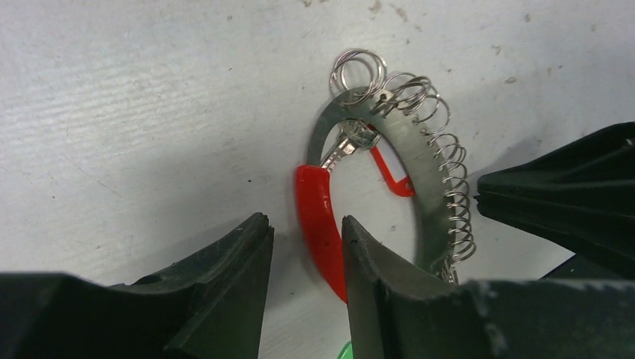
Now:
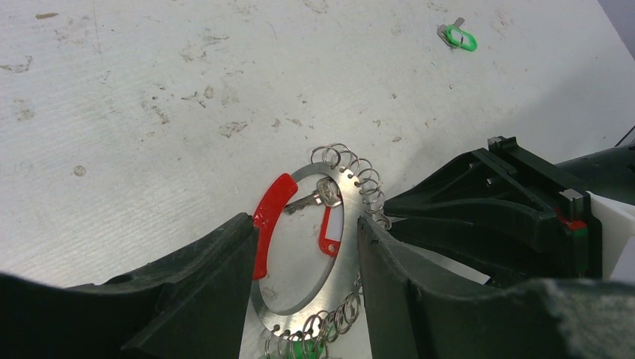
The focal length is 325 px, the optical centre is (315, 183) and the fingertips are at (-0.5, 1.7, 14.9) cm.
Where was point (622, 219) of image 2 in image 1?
out of view
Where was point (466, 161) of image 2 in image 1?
[622, 135]
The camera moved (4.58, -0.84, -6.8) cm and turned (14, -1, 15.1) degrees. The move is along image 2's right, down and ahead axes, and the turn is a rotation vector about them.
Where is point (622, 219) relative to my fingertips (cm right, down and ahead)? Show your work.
In image 1: out of view, so can't triangulate
Depth by eye ~ 14.0 cm
Right of the camera ~ 13.4 cm
Down from the camera ~ 1.6 cm
From the fingertips = (right, down, depth) - fingertips = (13.4, 1.6, 14.0) - (-0.5, 1.7, 14.9) = (13.9, -0.1, -0.9) cm
Between the fingers? no
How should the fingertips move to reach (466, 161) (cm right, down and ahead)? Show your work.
In image 1: (622, 135)
Lens distortion: small
With the camera's turn undone = (622, 135) rotated by (-14, 1, -15.1) degrees = (609, 136)
Disparity in x = 609 - 466 = 143 px
Pixels from centre = 609 - 315 = 294 px
Depth = (focal length * move right - pixels from centre * move ahead) / disparity = (325 * 4.58 - 294 * (-6.8)) / 143 = (1488.5 - (-1999.2)) / 143 = 3487.7 / 143 = 24.4 cm
Right of the camera = (x - centre x) * depth / focal length = (466 - 315) * 24.4 / 325 = 11.3 cm
Down from the camera = (y - centre y) * depth / focal length = (161 - 183) * 24.4 / 325 = -1.7 cm
From the fingertips = (right, down, depth) - fingertips = (11.3, -1.7, 24.4) - (-0.5, 1.7, 14.9) = (11.8, -3.4, 9.5) cm
Between the fingers? no
